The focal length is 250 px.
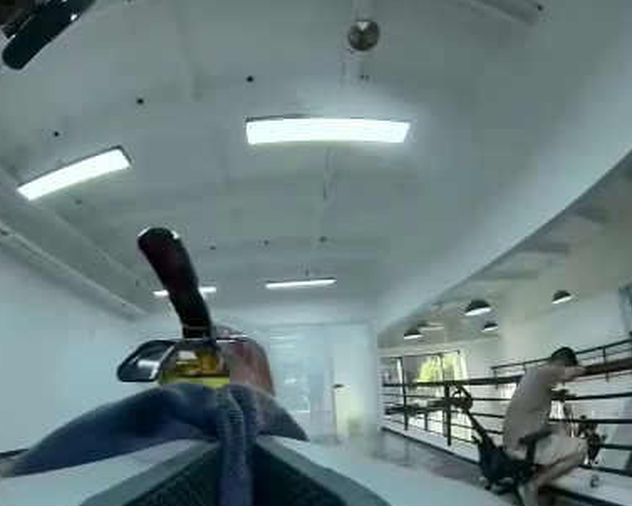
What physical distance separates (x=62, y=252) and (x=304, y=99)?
383.0cm

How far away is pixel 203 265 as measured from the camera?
5034 mm

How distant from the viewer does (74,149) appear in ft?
6.898

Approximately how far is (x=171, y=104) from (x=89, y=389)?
459.3cm

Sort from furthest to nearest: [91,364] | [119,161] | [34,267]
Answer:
1. [91,364]
2. [34,267]
3. [119,161]

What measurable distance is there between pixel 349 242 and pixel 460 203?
2.248 meters

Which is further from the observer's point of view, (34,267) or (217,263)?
(217,263)

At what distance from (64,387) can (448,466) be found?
5.552m

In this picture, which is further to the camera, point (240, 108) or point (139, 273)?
point (139, 273)

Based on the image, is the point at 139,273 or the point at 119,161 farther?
the point at 139,273

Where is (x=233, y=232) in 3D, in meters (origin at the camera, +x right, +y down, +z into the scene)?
(-1.417, -0.406, 4.364)

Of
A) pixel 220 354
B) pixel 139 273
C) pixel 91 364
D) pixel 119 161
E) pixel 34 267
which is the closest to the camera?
pixel 220 354

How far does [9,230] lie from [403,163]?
5020 mm

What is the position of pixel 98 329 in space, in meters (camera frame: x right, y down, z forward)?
(-3.951, 1.262, 3.368)

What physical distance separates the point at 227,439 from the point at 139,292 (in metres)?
5.879

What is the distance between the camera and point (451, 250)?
338.9 cm

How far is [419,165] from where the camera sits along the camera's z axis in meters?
3.529

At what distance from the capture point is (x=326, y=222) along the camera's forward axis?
14.743 feet

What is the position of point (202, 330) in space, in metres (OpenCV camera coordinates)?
(-0.068, 0.046, 0.136)

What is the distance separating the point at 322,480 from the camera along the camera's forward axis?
0.202ft

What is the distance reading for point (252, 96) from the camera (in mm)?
2398

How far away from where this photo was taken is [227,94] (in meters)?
2.312

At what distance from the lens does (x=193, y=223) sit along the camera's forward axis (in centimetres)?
393.5
